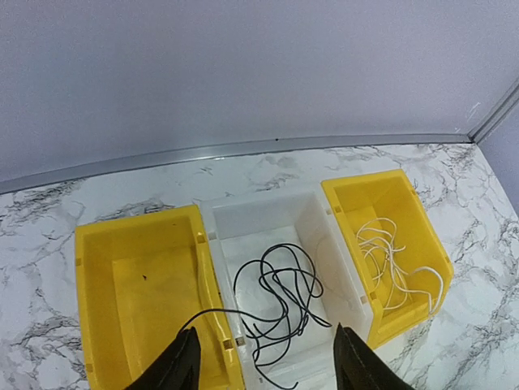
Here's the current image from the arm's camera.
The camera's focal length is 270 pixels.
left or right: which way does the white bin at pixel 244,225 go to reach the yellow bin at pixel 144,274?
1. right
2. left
2.

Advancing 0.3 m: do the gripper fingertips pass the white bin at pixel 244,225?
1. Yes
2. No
1.

